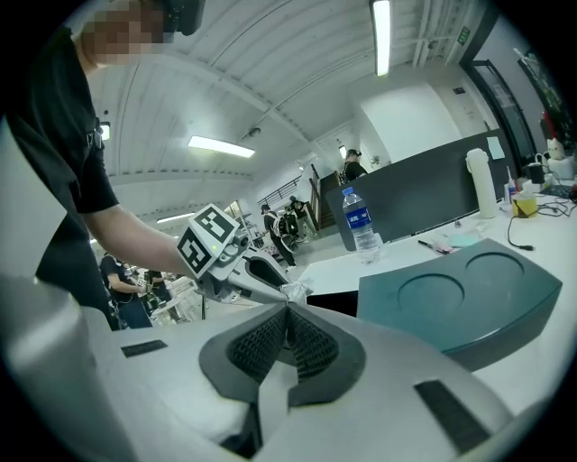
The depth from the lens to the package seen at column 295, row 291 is 0.20 m.
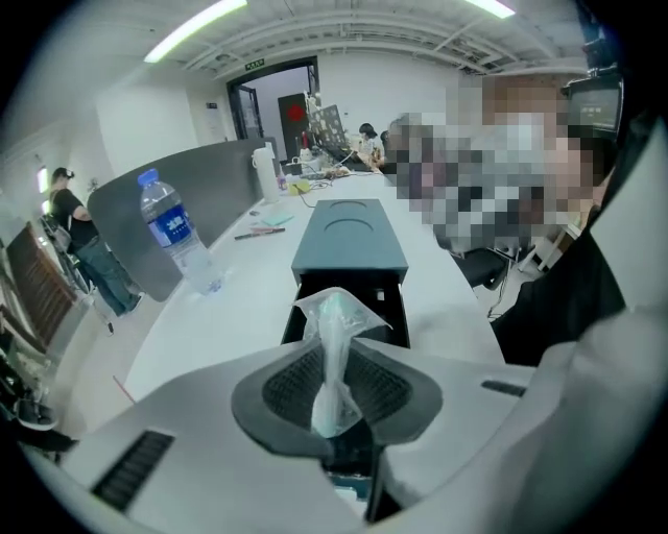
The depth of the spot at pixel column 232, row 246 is 0.37 m.
